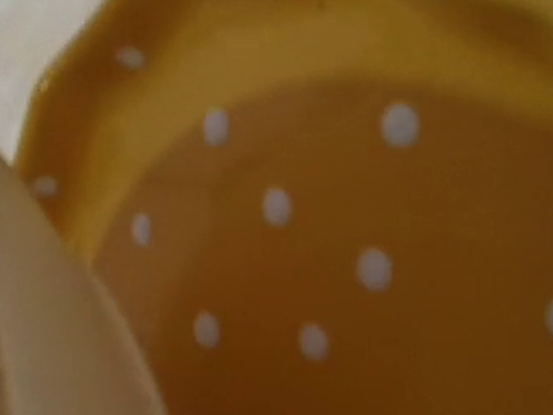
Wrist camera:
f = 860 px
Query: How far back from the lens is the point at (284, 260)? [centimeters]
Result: 17.8 centimeters
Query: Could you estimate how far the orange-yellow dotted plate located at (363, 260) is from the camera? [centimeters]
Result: 16.4 centimeters
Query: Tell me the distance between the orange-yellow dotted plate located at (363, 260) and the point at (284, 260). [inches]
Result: 0.8 inches
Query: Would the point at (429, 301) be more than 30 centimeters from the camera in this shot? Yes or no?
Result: no
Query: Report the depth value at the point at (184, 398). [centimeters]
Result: 20.0 centimeters
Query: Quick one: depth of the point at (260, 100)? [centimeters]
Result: 18.0 centimeters
